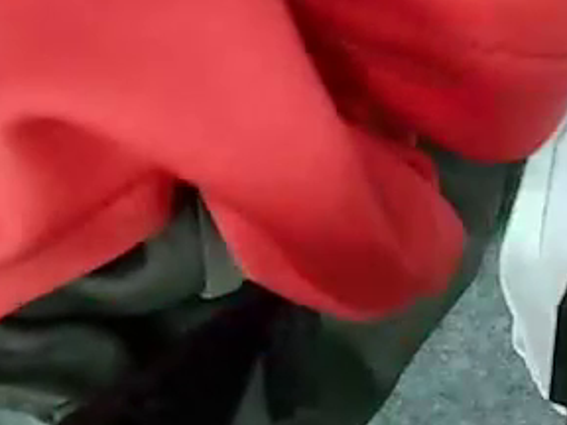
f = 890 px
In the real scene, pixel (457, 32) and pixel (60, 132) are separated by 5 centimetres, point to point.
The estimated depth of pixel (60, 132) from the camera is 10 centimetres.
The distance between the lens and pixel (272, 140) is 9 centimetres.
distance from pixel (321, 56) to pixel (184, 121) is roughly 2 centimetres
Pixel (487, 111) lies at roughly 11 centimetres from the camera.
